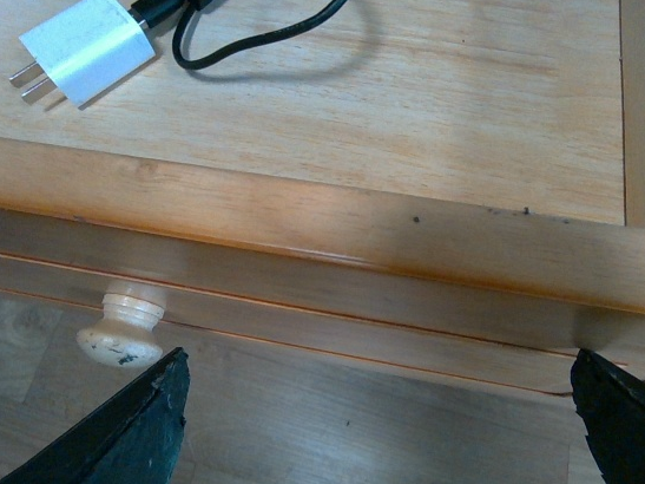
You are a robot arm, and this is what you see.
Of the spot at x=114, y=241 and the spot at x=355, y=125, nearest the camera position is the spot at x=114, y=241.
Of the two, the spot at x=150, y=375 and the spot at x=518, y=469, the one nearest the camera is the spot at x=150, y=375.
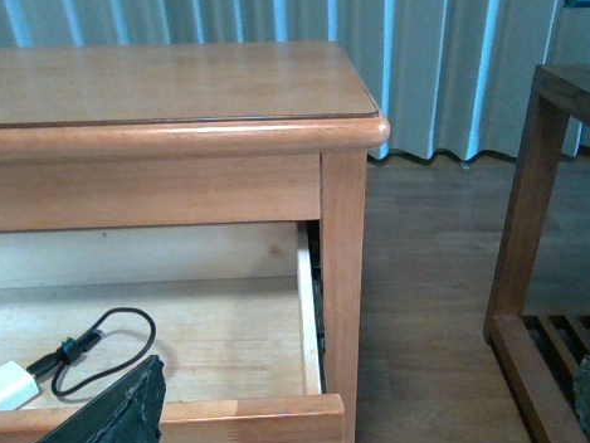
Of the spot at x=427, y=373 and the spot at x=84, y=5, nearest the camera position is the spot at x=427, y=373.
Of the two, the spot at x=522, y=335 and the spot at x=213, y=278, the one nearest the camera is the spot at x=213, y=278.
